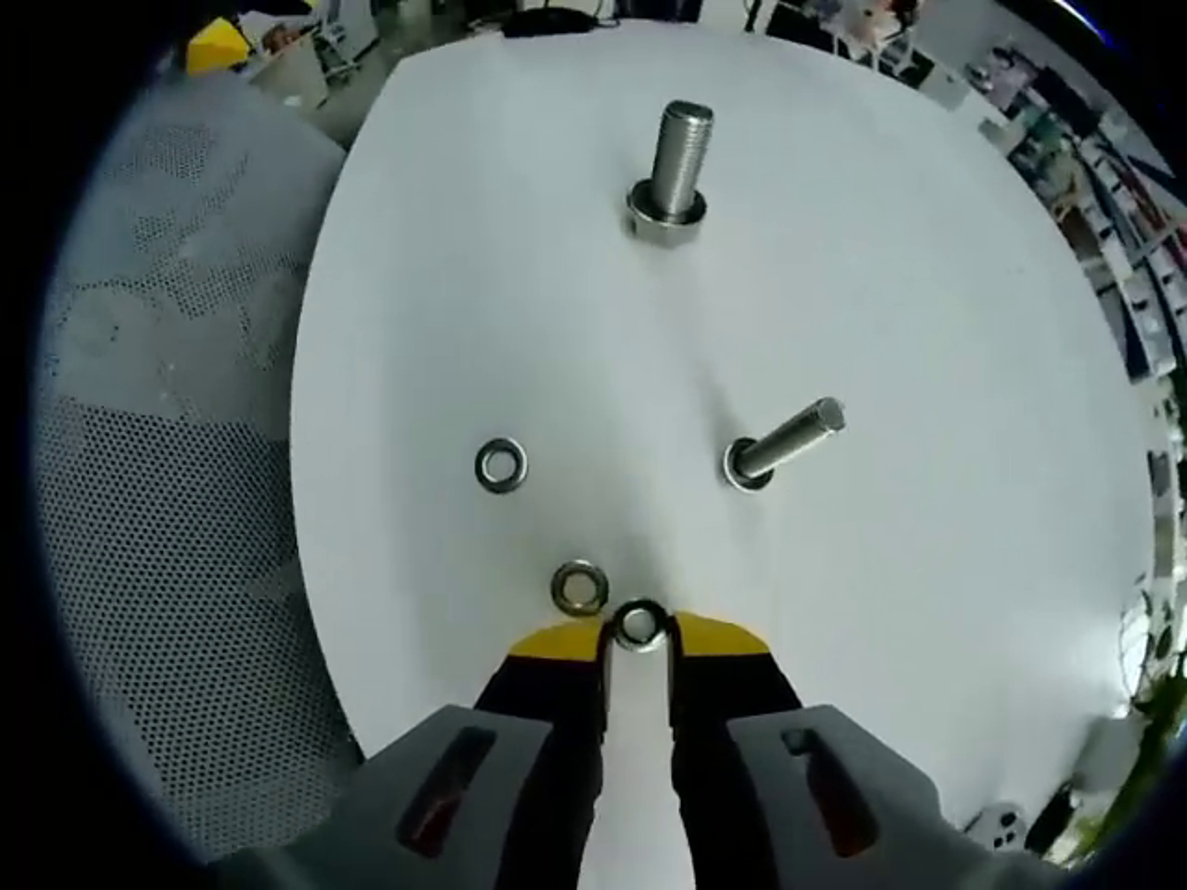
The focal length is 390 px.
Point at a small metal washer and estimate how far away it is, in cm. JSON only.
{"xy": [501, 445], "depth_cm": 13.5}
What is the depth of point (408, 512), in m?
0.127
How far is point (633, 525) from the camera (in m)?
0.132
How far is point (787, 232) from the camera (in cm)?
17.3
